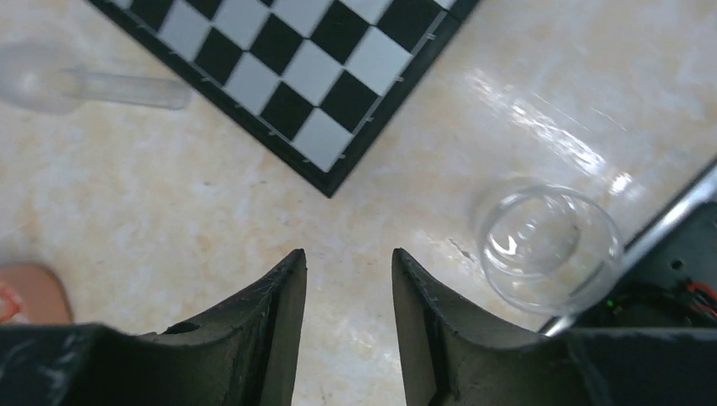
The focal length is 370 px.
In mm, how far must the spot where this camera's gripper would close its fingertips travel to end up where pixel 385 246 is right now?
165

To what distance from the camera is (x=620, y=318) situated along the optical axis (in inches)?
10.40

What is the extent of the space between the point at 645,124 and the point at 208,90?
33.1 cm

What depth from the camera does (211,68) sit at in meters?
0.294

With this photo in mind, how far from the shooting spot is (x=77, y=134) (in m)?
0.355

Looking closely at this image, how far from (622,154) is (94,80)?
45.5 cm

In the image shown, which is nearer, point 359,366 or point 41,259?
point 359,366

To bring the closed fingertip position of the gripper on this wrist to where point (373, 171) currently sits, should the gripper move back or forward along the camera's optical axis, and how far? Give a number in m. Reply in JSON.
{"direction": "forward", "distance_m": 0.153}

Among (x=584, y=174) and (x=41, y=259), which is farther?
(x=41, y=259)

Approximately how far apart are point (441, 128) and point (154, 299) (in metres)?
0.326

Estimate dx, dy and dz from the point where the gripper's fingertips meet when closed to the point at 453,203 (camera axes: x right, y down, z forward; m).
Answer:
(0.080, -0.022, 0.144)

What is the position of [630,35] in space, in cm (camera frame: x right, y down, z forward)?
(18.7, -11.7, 24.9)

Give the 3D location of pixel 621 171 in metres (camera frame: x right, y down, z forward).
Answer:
(0.192, -0.025, 0.264)

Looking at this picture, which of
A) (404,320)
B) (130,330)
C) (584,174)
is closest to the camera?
(404,320)

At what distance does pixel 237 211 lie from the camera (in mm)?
334

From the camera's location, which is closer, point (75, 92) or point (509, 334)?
point (509, 334)

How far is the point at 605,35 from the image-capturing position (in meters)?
0.252

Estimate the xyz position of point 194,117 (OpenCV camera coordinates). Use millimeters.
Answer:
(-148, -79, 326)

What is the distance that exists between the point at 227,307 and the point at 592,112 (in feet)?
0.922

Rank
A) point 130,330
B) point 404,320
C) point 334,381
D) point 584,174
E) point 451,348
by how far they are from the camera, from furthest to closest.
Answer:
1. point 130,330
2. point 334,381
3. point 584,174
4. point 404,320
5. point 451,348

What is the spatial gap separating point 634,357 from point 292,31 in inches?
11.49

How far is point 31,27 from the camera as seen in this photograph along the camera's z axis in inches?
13.57

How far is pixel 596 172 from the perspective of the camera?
0.268 metres

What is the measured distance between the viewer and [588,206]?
0.896ft

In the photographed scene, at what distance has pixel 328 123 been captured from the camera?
0.282m

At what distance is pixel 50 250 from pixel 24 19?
230 mm

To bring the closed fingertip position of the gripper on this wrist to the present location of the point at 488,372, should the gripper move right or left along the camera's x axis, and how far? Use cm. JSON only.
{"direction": "right", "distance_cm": 2.1}
